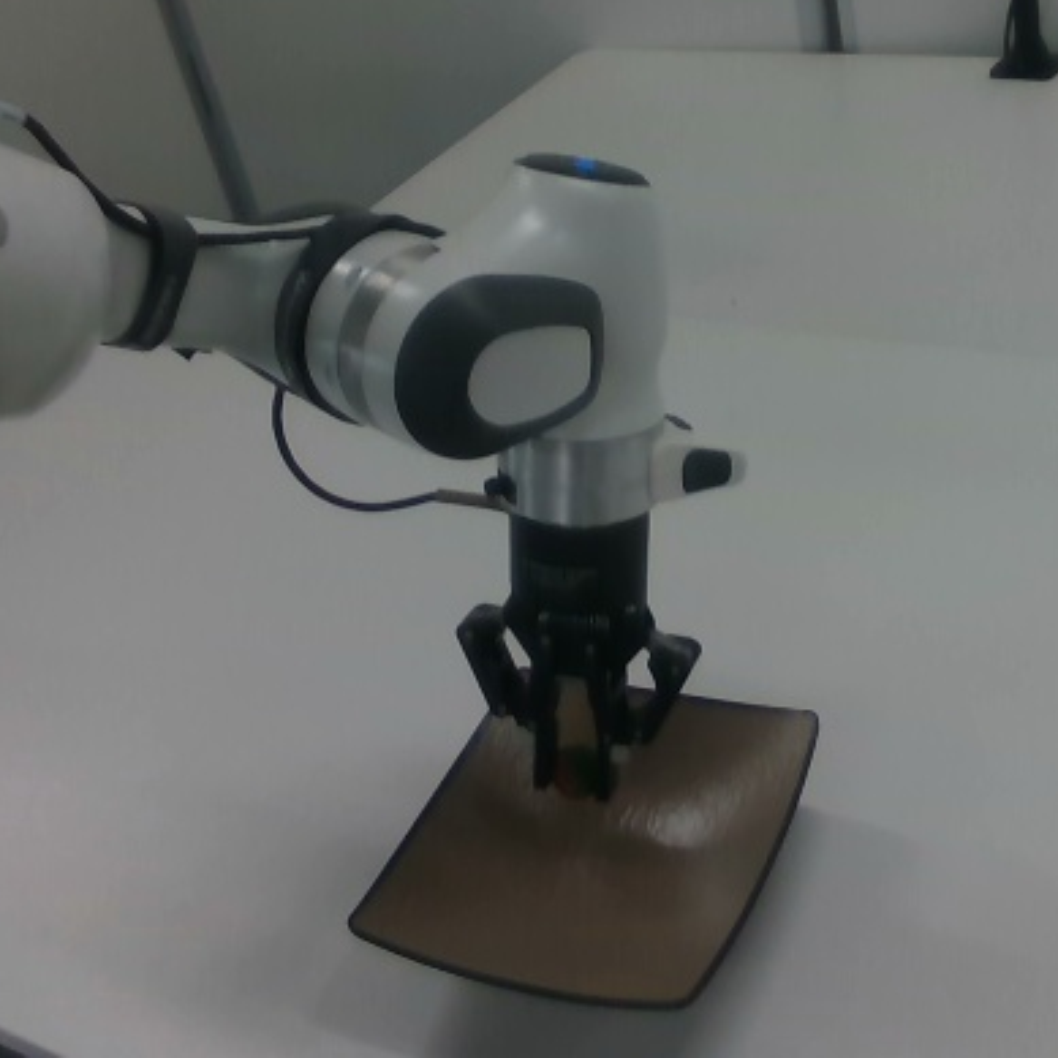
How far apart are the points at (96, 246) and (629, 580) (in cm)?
35.3
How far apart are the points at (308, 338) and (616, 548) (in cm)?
19.3
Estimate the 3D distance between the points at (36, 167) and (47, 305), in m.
0.06
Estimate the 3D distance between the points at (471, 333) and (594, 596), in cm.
18.8
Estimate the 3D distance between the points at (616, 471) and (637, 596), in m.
0.08
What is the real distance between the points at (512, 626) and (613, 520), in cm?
9.5
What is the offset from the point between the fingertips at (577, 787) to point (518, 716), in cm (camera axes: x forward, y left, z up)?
-1.3, 3.3, 4.3
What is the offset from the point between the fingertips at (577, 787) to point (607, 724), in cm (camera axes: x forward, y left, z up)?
-3.5, -1.9, 4.2
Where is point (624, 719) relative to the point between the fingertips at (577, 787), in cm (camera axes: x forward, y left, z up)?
-2.9, -2.7, 4.4
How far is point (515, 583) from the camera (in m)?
0.87
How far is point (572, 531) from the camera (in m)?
0.85
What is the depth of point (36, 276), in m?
0.58
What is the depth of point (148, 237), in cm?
73.1
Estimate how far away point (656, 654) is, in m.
0.89
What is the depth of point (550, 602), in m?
0.86
